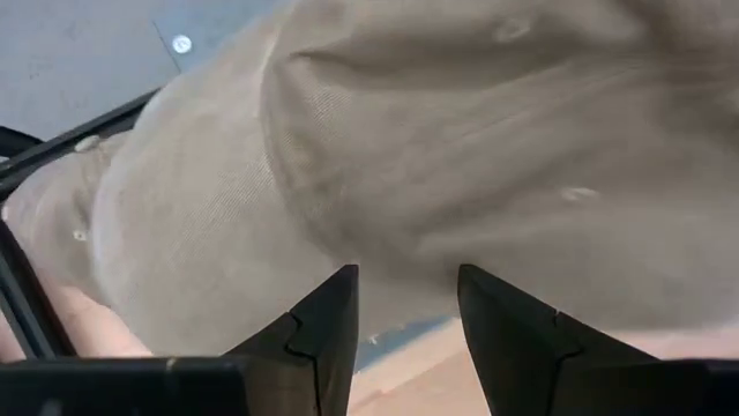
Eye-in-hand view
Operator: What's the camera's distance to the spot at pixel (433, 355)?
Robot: It's about 332 millimetres away.
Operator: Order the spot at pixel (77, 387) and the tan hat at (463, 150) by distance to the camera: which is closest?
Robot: The spot at pixel (77, 387) is closer to the camera.
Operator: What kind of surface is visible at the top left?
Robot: A flat grey surface with a small round, shiny fastener is visible at the top left.
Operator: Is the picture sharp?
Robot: No, it is somewhat blurry, especially on the right side of the fabric.
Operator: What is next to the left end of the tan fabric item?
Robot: A black bar or frame is next to the left end of the tan fabric item.
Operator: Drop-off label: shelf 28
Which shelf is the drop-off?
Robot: Shelf 28
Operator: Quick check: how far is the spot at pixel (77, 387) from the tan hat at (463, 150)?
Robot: I get 110 millimetres.
